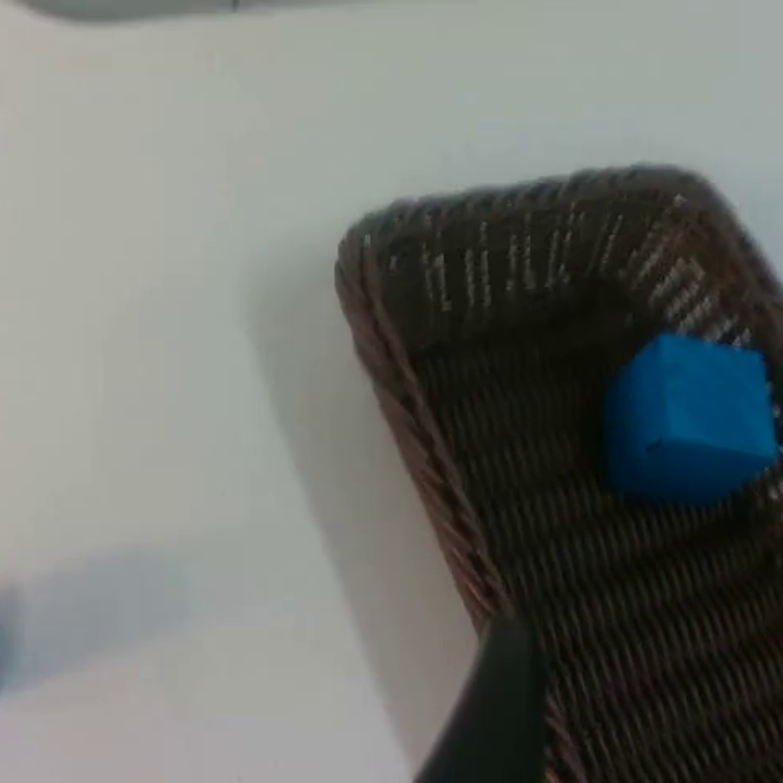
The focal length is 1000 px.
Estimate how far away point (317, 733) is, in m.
0.365
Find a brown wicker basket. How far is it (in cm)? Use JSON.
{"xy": [421, 424], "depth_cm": 35.6}
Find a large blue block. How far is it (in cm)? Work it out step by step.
Location: (689, 416)
Opposite edges: (602, 419), (774, 419)
Span in the image = 774 - 602 = 172 px
Physical span ≈ 7.1 cm
Depth = focal length · physical span / span in the image = 1000 · 7.1 / 172 = 41.3 cm
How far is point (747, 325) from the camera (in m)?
0.442
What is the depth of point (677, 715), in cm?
39.2
